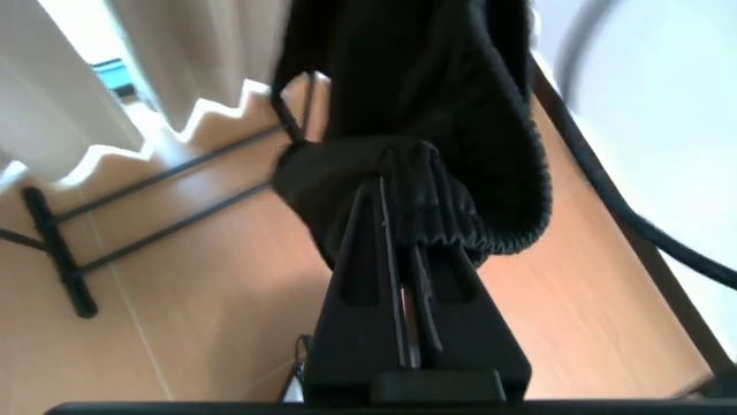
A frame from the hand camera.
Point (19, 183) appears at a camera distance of 103 centimetres.
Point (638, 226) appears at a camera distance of 139 centimetres.
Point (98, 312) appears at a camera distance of 99 centimetres.
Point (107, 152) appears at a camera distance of 111 centimetres.
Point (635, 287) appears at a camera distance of 139 centimetres.
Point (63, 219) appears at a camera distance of 104 centimetres.
